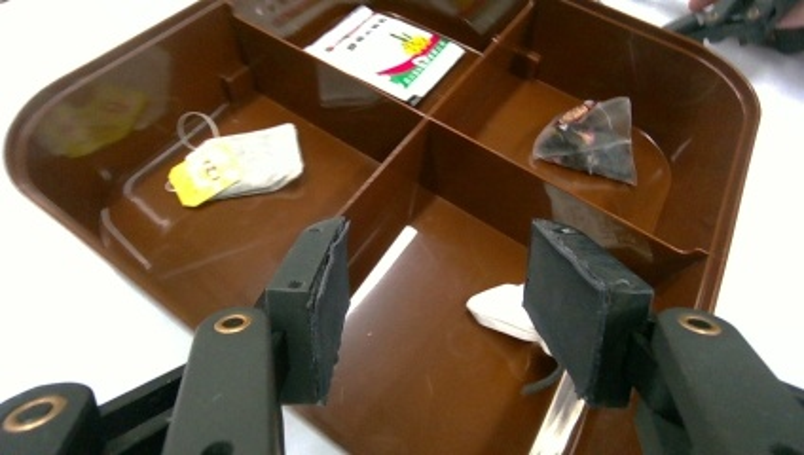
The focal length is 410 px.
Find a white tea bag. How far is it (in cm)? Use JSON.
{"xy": [509, 311], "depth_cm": 17.8}
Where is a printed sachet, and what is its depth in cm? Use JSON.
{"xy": [395, 52], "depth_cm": 26.7}
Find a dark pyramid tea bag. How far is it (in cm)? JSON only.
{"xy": [586, 143], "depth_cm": 22.4}
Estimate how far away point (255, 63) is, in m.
0.230
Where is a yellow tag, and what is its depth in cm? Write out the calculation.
Location: (201, 177)
Edges: (176, 190), (234, 153)
Size in the image = √((234 − 176)² + (190 − 153)²) = 69 px
Actual size ≈ 3.3 cm
Distance = focal length × actual size ÷ size in the image = 410 × 3.3 ÷ 69 = 19.6 cm
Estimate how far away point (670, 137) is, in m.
0.241
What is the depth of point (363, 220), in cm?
17.7
